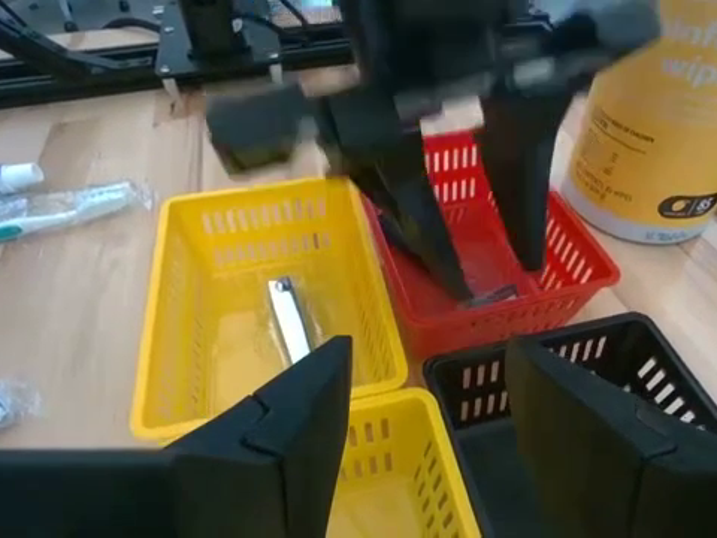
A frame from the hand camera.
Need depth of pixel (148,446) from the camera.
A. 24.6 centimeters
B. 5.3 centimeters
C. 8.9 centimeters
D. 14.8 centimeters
A.

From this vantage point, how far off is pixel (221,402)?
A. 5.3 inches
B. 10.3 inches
B.

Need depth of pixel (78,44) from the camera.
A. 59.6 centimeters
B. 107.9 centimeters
A.

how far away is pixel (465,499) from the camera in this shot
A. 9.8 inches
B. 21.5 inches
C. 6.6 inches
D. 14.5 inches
C.

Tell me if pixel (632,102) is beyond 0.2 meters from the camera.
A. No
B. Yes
B.

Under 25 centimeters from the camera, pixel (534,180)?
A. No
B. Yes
B.

